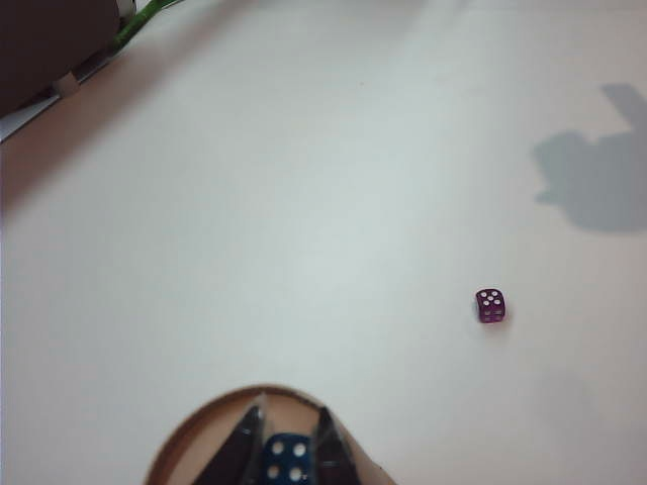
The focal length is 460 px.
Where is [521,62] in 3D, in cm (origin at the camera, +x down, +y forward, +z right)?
(-14.5, 36.9, 15.1)

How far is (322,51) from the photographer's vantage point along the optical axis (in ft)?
1.465

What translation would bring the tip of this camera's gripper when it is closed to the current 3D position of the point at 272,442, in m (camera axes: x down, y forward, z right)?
(0.008, 0.012, -0.005)

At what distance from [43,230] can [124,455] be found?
201 mm

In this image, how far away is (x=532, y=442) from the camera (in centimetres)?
18.5

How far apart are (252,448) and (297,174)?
0.847ft

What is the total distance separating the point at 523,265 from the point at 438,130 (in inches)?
5.14

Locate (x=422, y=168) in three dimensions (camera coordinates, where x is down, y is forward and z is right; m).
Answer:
(-0.051, 0.307, 0.060)

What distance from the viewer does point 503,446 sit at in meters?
0.186

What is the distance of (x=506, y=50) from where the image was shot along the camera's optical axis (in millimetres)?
385

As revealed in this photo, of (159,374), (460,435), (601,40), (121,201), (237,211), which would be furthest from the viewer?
(601,40)

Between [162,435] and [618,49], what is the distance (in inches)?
16.12

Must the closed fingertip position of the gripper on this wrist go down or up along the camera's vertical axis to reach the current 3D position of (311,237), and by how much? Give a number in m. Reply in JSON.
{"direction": "up", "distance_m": 0.041}

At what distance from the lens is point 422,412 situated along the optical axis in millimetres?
200

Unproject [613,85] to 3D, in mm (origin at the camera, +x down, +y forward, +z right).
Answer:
(-112, 326, 199)

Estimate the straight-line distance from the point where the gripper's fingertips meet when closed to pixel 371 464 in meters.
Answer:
0.108

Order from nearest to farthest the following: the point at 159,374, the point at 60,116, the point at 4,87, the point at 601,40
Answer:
the point at 159,374 → the point at 601,40 → the point at 4,87 → the point at 60,116

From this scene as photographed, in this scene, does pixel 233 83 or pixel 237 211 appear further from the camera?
pixel 233 83

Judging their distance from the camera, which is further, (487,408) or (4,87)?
(4,87)

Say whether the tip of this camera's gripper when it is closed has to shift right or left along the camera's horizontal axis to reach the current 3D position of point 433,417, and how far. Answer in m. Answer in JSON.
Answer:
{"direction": "right", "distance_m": 0.053}

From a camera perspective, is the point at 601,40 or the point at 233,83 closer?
the point at 601,40

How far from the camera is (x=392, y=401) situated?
0.675ft

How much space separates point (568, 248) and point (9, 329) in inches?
12.82

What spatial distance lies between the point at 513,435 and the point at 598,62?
0.298m

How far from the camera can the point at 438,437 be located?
192 mm

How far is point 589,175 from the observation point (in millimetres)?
274

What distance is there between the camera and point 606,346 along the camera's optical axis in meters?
0.205
